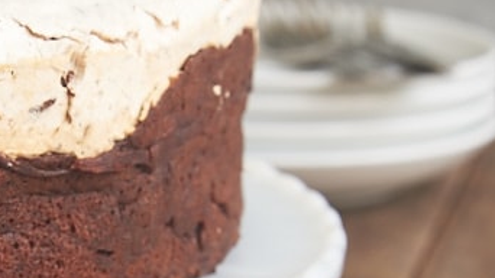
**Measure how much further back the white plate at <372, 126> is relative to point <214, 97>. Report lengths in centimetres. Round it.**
16

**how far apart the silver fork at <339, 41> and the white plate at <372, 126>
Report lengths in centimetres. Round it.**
5

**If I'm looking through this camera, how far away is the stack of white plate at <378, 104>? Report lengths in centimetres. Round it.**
68

